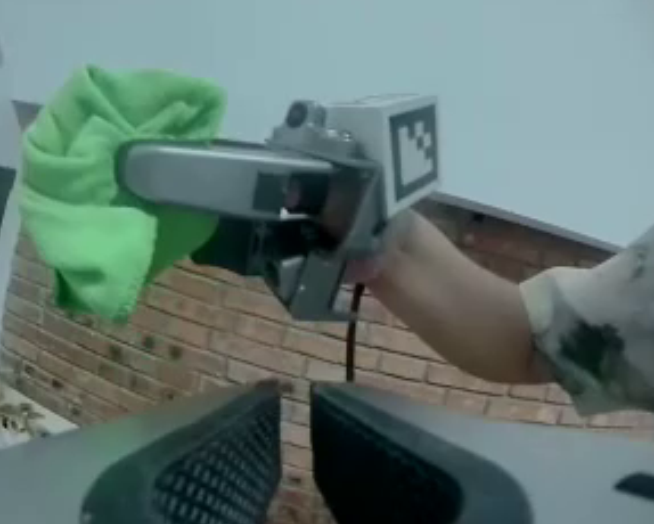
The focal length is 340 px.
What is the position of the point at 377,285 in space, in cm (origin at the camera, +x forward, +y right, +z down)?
(26.8, 3.9, 1.9)

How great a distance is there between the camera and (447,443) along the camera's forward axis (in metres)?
0.074

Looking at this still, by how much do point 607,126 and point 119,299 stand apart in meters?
1.070

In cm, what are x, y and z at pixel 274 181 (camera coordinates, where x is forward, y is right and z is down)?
(15.1, -2.4, -3.6)

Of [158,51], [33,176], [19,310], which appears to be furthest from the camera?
[19,310]

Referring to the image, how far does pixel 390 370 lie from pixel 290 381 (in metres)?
0.246

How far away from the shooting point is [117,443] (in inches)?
2.64

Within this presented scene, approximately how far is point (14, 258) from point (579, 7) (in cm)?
179.8

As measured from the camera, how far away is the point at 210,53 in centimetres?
64.3

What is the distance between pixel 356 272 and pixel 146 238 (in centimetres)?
14.8

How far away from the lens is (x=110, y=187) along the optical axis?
0.118 m

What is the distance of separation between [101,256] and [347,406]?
0.338 ft

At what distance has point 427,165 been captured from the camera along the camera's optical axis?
0.211 metres

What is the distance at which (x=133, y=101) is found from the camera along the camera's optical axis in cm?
12.0

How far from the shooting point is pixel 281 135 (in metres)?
0.206

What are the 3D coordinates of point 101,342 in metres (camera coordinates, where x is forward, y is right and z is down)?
(0.815, -0.594, 0.233)

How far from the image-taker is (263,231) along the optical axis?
0.625ft

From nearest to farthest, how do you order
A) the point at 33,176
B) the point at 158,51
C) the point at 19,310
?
the point at 33,176 → the point at 158,51 → the point at 19,310

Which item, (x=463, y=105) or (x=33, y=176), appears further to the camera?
(x=463, y=105)

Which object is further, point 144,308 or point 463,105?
point 144,308

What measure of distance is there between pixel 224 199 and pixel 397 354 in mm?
783

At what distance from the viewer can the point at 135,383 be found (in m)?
0.822

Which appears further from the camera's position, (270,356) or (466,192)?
(270,356)
